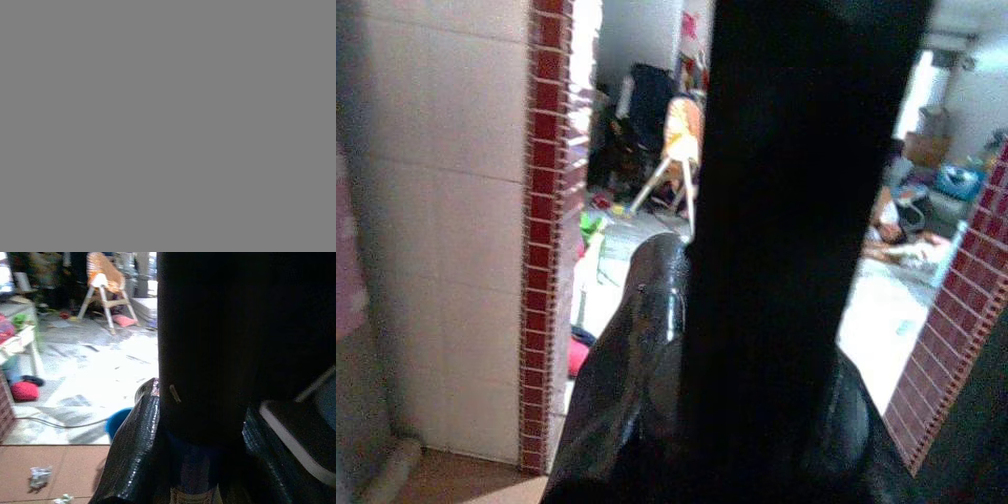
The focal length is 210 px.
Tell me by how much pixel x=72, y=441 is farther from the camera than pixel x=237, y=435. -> That's about 108.3 centimeters.
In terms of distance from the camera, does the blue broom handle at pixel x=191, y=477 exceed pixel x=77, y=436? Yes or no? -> No.
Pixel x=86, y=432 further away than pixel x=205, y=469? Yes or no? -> Yes.
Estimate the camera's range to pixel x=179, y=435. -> 6.0 centimeters from the camera.
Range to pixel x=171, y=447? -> Approximately 6.4 centimeters.
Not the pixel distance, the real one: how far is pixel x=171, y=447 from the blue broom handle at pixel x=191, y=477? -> Around 1.4 centimeters.
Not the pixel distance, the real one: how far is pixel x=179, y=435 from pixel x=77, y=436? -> Best guess: 126.6 centimeters.
